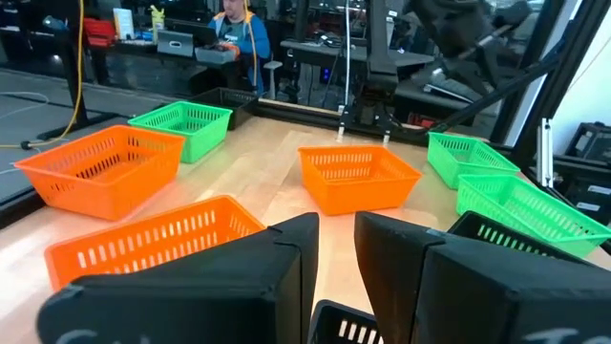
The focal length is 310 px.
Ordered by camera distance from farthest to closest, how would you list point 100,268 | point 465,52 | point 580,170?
point 580,170, point 465,52, point 100,268

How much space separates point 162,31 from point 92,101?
1.219 m

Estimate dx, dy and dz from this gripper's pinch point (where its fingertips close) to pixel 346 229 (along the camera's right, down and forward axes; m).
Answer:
(0.047, 0.065, 0.360)

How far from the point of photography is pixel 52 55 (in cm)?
253.3

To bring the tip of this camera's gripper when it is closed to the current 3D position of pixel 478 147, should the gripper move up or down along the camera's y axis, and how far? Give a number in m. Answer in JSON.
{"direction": "up", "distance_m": 0.082}

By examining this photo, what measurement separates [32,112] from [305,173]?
124.83 inches

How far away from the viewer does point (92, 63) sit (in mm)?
2844

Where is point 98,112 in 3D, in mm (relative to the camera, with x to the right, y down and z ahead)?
(-1785, -526, 2609)

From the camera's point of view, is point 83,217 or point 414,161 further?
point 414,161

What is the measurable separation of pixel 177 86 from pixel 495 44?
2922mm

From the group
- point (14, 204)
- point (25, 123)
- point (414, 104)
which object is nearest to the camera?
point (14, 204)

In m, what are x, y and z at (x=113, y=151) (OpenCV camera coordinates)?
(-0.346, -0.040, 0.544)

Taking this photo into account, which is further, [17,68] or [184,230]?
[17,68]

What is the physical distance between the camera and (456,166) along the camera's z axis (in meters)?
0.601

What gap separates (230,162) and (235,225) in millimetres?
278

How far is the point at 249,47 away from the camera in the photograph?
2111 millimetres

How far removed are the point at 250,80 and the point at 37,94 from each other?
2.231m

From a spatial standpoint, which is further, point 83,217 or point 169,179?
point 169,179

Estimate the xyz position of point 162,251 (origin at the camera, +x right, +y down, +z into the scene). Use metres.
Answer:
(-0.160, 0.085, 0.338)

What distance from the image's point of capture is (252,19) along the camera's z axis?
203.1 cm

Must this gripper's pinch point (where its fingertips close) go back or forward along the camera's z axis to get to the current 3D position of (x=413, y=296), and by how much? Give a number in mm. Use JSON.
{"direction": "back", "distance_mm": 48}

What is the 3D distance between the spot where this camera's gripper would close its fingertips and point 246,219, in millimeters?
251

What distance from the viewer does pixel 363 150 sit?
1.945 ft

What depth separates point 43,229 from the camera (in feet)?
1.263

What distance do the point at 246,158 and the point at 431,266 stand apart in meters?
0.618

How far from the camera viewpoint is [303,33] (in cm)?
133.5

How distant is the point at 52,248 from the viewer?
0.869 ft
